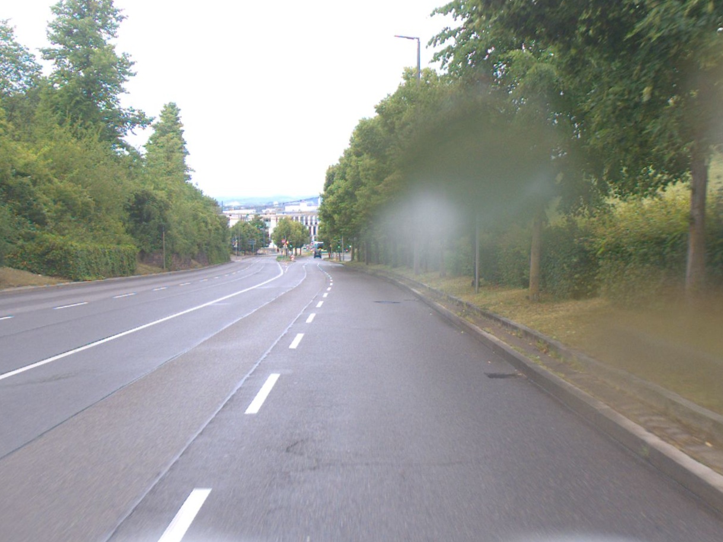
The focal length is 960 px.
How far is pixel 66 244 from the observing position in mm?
38776

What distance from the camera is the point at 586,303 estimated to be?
18.7 m

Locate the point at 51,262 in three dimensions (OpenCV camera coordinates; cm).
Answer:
(-1242, -31, 3857)

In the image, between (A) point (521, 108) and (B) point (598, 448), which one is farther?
(A) point (521, 108)

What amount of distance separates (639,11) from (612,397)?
360 centimetres

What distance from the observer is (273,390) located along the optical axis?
10550 millimetres

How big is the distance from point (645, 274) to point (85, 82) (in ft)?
147

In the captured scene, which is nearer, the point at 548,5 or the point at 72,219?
the point at 548,5

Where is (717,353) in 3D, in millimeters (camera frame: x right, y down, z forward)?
(3768, 830, 10083)

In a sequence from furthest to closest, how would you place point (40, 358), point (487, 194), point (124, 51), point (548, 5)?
point (124, 51)
point (487, 194)
point (40, 358)
point (548, 5)

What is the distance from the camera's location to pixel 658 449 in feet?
24.0

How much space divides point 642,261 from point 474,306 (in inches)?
311

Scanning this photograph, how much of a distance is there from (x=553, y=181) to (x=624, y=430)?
46.6 feet

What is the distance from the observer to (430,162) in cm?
2926

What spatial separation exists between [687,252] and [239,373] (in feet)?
20.9

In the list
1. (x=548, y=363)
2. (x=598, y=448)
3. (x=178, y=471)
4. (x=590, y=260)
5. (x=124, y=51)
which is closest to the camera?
(x=178, y=471)

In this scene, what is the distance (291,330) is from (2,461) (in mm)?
11579

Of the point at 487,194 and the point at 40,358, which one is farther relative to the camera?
the point at 487,194

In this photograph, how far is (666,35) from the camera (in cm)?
886

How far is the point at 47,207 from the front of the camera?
39.1 metres

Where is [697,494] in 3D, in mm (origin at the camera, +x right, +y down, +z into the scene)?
(2209, 1397, 6286)

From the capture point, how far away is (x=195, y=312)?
2305cm

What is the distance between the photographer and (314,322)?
20.2 metres
